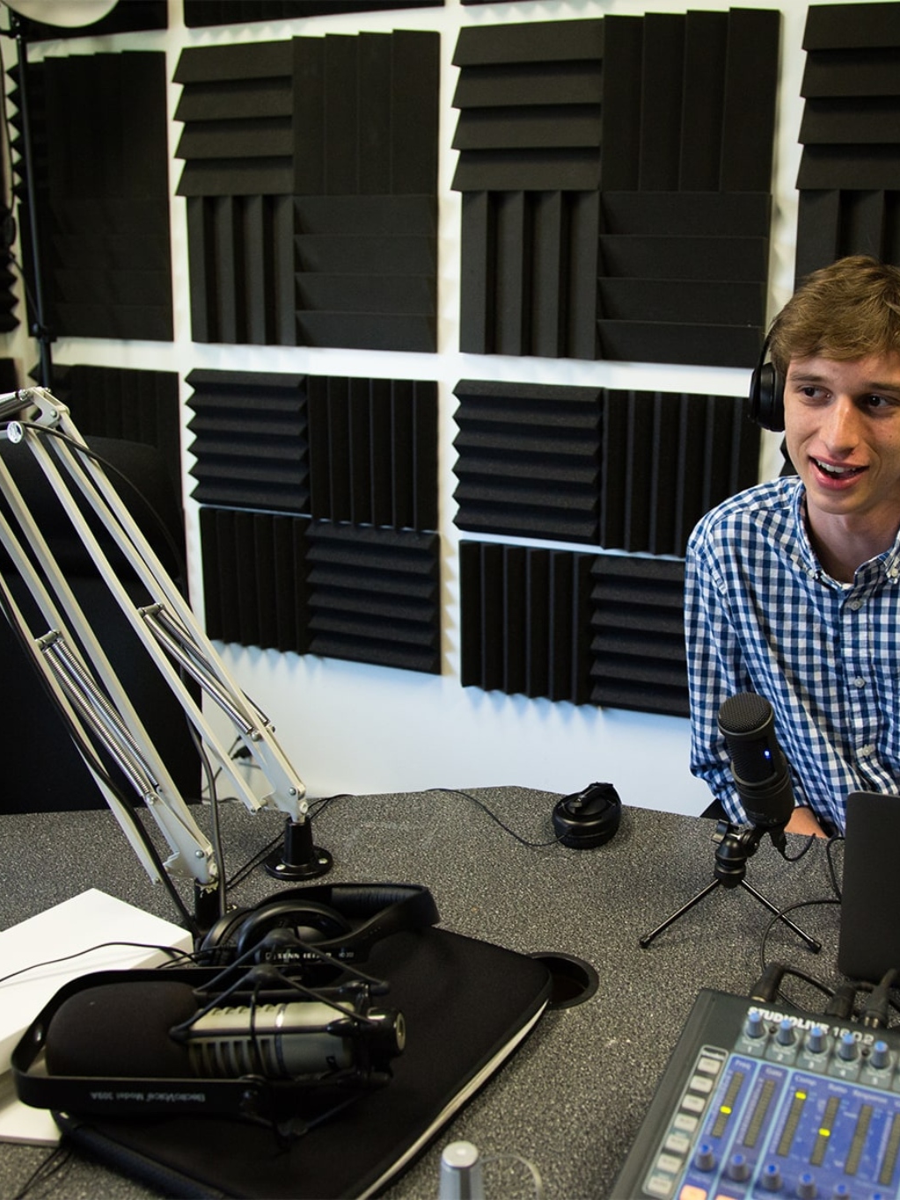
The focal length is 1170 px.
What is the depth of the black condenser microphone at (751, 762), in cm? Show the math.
Opposite edges: (739, 693), (776, 830)
Physical span across the line of sight ≈ 13.0 cm
Apparent span = √((776 - 739)² + (830 - 693)²) = 142 px
Distance = focal length · physical span / apparent span = 1170 · 13.0 / 142 = 107.1 cm
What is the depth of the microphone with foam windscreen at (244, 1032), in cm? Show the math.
Opposite edges: (46, 1028), (404, 1032)
Physical span across the line of sight ≈ 27.4 cm
Apparent span = √((404 - 46)² + (1032 - 1028)²) = 358 px
Distance = focal length · physical span / apparent span = 1170 · 27.4 / 358 = 89.5 cm
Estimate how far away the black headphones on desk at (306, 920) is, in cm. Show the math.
Opposite edges: (214, 925), (438, 922)
Physical span across the line of sight ≈ 20.6 cm
Apparent span = √((438 - 214)² + (925 - 922)²) = 224 px
Distance = focal length · physical span / apparent span = 1170 · 20.6 / 224 = 107.6 cm
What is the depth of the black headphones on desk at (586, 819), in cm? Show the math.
Opposite edges: (551, 815), (620, 815)
Physical span across the line of sight ≈ 8.2 cm
Apparent span = 620 - 551 = 69 px
Distance = focal length · physical span / apparent span = 1170 · 8.2 / 69 = 139.0 cm
